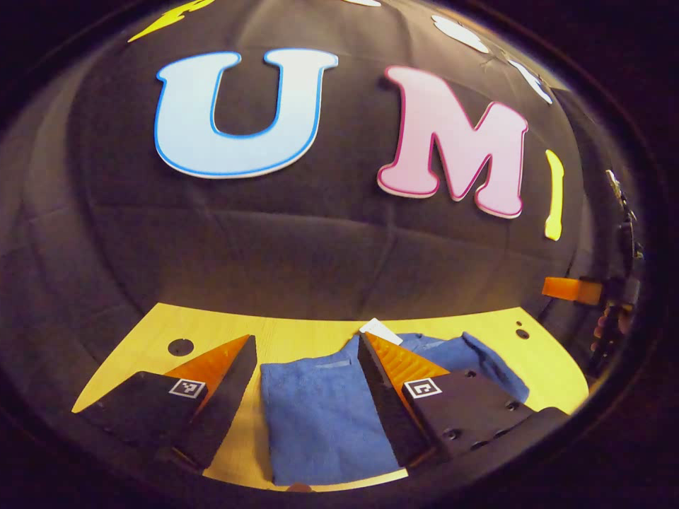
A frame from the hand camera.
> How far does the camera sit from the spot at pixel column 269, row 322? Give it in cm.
46.8
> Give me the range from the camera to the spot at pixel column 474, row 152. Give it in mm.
325
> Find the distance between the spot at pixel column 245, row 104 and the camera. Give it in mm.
262
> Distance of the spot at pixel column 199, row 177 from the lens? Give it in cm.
30.0
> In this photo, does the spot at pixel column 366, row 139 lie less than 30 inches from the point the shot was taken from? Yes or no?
Yes.
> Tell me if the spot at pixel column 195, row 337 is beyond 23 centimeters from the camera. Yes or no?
Yes.
